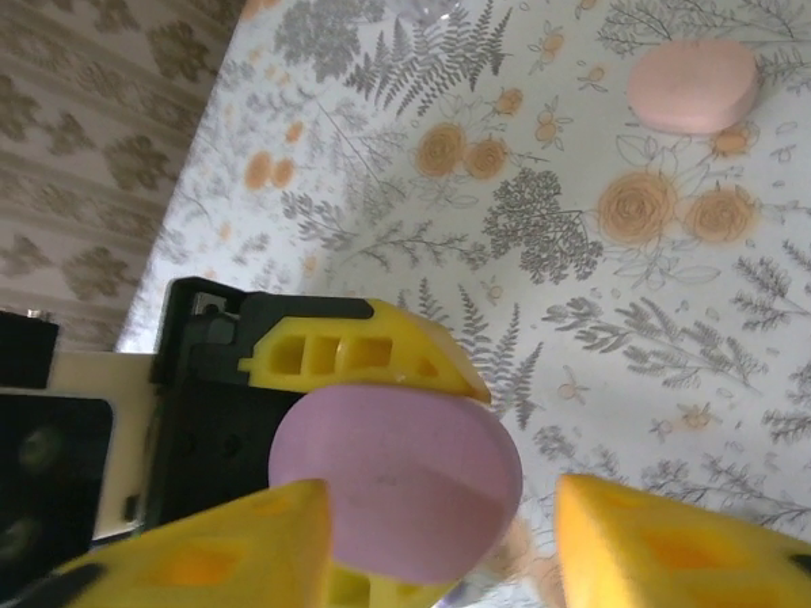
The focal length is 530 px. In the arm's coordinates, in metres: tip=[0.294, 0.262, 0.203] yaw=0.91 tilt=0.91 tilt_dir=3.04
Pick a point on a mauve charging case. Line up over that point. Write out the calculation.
Mauve charging case: pixel (393, 485)
Spot straight below the gripper: (497, 496)
Gap right in the image ≈ -0.021 m
Gap up in the image ≈ 0.003 m
Image right, in the arm's axes = (cos(yaw), sin(yaw)) = (cos(0.91), sin(0.91)) = (0.614, 0.790)
Image up, in the arm's axes = (-sin(yaw), cos(yaw)) = (-0.790, 0.614)
Move = gap right * image right + gap up * image up = -0.021 * (0.614, 0.790) + 0.003 * (-0.790, 0.614) = (-0.015, -0.015) m
Target = tip + move = (0.294, 0.262) + (-0.015, -0.015) = (0.279, 0.247) m
Length of the move = sqrt((-0.015)^2 + (-0.015)^2) = 0.021 m
Already lined up (within 0.02 m)? 0.021 >= 0.02, so no
